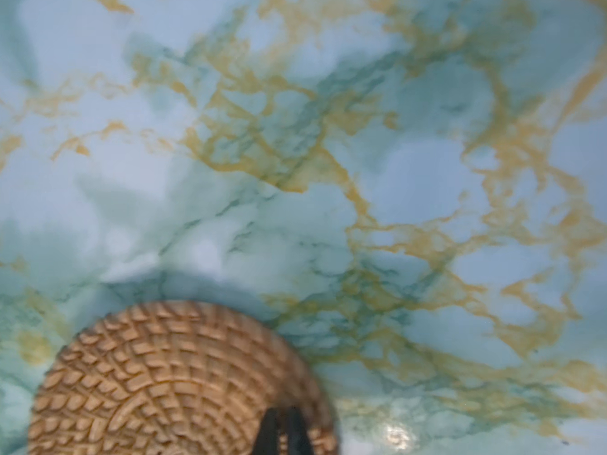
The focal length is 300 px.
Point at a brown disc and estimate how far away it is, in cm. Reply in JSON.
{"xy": [157, 392], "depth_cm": 9.5}
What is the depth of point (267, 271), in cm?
9.5
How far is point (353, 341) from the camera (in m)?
0.09
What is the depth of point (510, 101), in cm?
7.8
